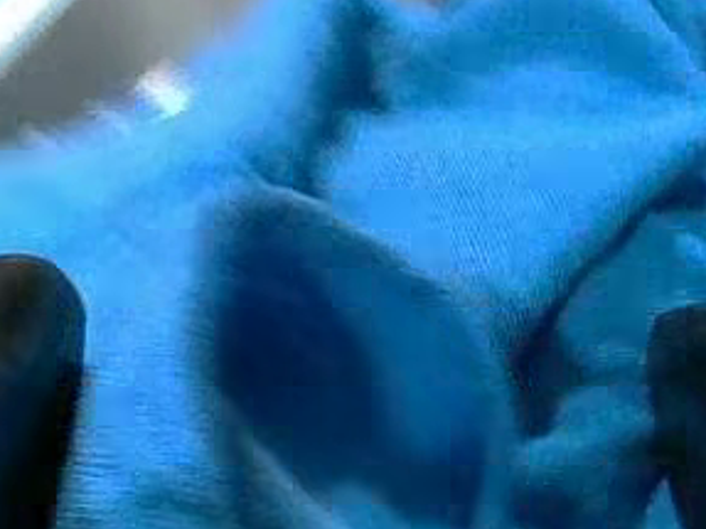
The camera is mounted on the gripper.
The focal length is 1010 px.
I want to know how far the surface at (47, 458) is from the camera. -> About 7.8 centimeters
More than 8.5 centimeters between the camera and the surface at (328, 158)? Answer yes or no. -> Yes
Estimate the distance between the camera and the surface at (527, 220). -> About 11.4 centimeters
